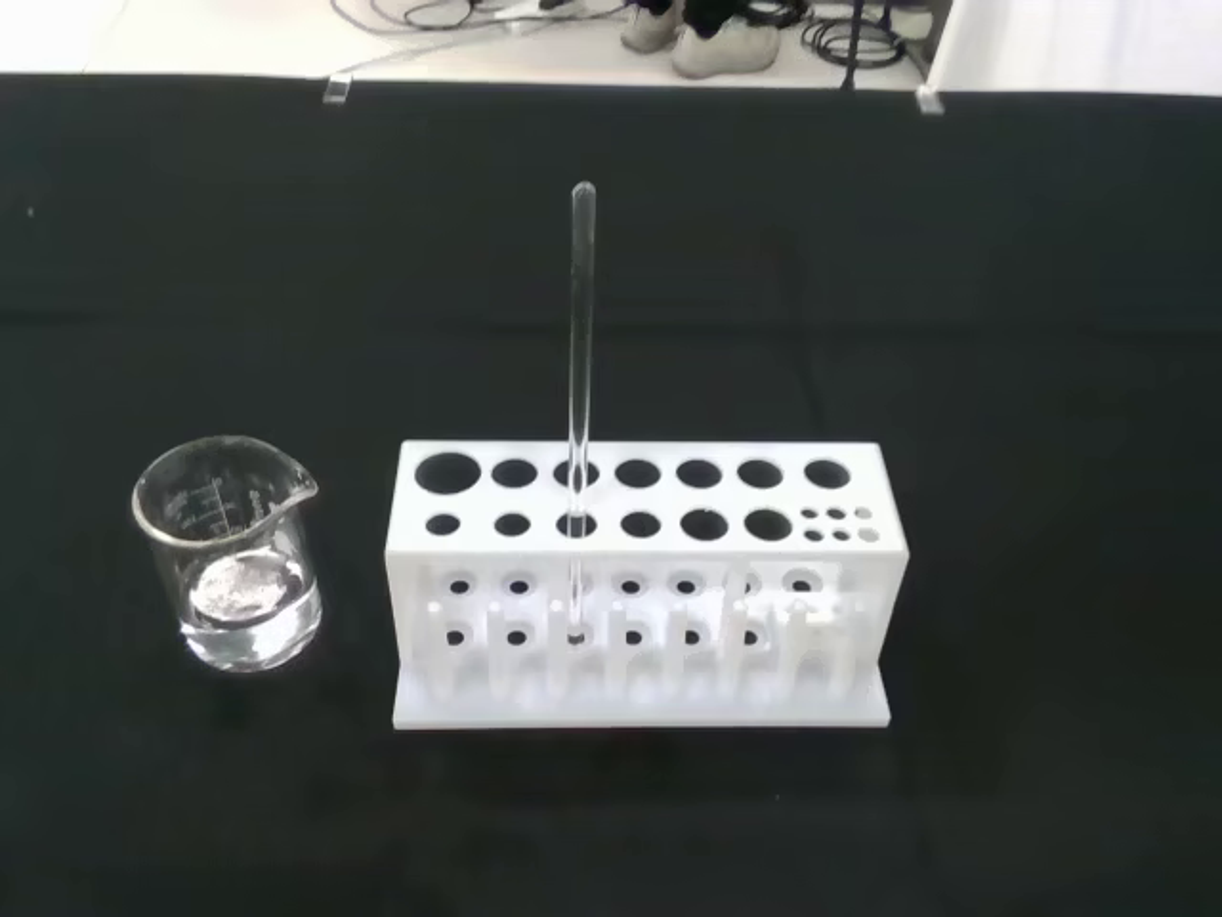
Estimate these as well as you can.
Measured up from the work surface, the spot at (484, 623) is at 44 millimeters.
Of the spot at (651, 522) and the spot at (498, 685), the spot at (651, 522) is higher.
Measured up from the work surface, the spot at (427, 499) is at 88 millimeters.
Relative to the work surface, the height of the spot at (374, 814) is 0 millimeters.
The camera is 465 millimeters above the work surface.
